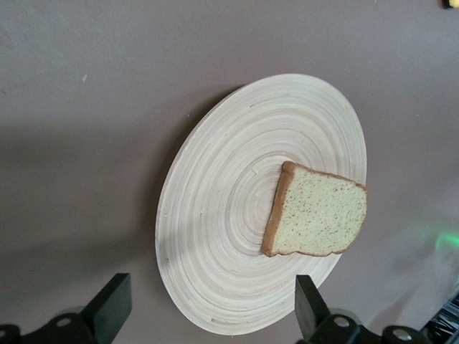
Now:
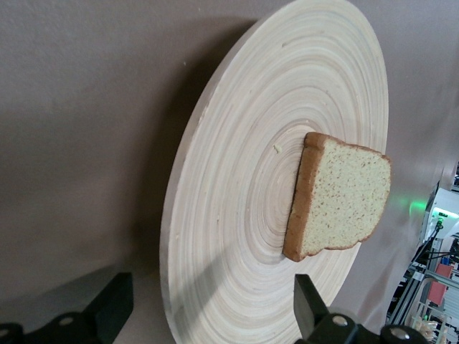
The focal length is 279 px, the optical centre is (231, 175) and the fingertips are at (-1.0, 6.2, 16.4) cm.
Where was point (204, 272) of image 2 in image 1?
[187, 243]
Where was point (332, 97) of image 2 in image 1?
[308, 136]
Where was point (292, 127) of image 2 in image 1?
[269, 156]
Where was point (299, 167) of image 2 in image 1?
[277, 186]
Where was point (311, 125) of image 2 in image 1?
[288, 155]
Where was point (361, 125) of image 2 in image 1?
[340, 158]
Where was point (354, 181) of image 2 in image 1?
[326, 202]
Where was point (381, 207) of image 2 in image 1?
[357, 227]
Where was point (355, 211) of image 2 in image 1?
[327, 226]
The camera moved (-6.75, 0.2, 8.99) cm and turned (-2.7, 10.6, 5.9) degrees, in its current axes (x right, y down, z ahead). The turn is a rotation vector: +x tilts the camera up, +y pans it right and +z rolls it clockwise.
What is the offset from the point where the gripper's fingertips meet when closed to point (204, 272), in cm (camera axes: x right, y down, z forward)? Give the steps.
Match in image 1: (187, 243)
Lens distortion: small
Without the rotation = (187, 243) rotated by (2.7, -10.6, -5.9) degrees = (140, 239)
Shift in x = 140 - 204 = -64 px
Pixels from centre = 140 - 231 = -91 px
Depth = (focal length × move right - pixels from centre × move ahead) / shift = (279 × (-6.75) - (-91) × 8.99) / (-64) = (-1883.25 - (-818.09)) / (-64) = -1065.16 / (-64) = 16.6 cm
Right of the camera = (x - centre x) × depth / focal length = (204 - 231) × 16.6 / 279 = -1.6 cm
Down from the camera = (y - centre y) × depth / focal length = (272 - 175) × 16.6 / 279 = 5.8 cm
From the fingertips = (right, down, depth) - fingertips = (-1.6, 5.8, 16.6) - (-1.0, 6.2, 16.4) = (-0.6, -0.4, 0.2) cm
If I closed now, would that point be between the fingertips? yes
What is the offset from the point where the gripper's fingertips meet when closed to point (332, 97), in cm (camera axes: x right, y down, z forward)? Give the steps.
Match in image 1: (308, 136)
Lens distortion: small
Without the rotation = (308, 136) rotated by (2.7, -10.6, -5.9) degrees = (250, 119)
Shift in x = 250 - 332 = -82 px
Pixels from centre = 250 - 231 = 19 px
Depth = (focal length × move right - pixels from centre × move ahead) / shift = (279 × (-6.75) - 19 × 8.99) / (-82) = (-1883.25 - 170.81) / (-82) = -2054.06 / (-82) = 25.0 cm
Right of the camera = (x - centre x) × depth / focal length = (332 - 231) × 25.0 / 279 = 9.1 cm
Down from the camera = (y - centre y) × depth / focal length = (97 - 175) × 25.0 / 279 = -7.0 cm
From the fingertips = (right, down, depth) - fingertips = (9.1, -7.0, 25.0) - (-1.0, 6.2, 16.4) = (10.1, -13.2, 8.6) cm
If I closed now, would that point be between the fingertips? no
